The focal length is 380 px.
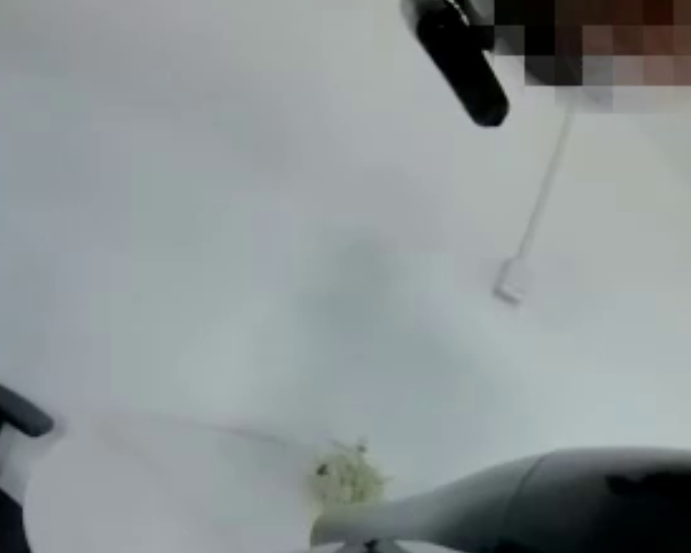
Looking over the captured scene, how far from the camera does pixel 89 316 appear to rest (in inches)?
28.44

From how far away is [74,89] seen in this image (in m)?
0.744

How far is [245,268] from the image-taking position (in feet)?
2.599

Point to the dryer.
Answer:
[649, 521]

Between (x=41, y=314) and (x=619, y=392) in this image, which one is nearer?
(x=41, y=314)

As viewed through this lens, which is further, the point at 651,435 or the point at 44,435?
the point at 651,435

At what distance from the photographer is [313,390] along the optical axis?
785 millimetres

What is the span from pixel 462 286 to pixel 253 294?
471 millimetres

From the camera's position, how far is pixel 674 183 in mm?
1042

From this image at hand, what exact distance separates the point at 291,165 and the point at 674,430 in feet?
4.756

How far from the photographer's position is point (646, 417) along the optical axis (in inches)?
37.22

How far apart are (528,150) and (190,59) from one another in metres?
0.828

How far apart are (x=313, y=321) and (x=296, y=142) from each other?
0.389 metres

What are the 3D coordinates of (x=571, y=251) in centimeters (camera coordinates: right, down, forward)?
(59.8, -8.9, 93.9)

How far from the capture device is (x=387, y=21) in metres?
0.899

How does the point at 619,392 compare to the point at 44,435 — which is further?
the point at 619,392

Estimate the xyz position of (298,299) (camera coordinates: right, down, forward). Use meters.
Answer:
(-0.098, 0.046, 0.805)

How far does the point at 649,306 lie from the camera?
3.204ft
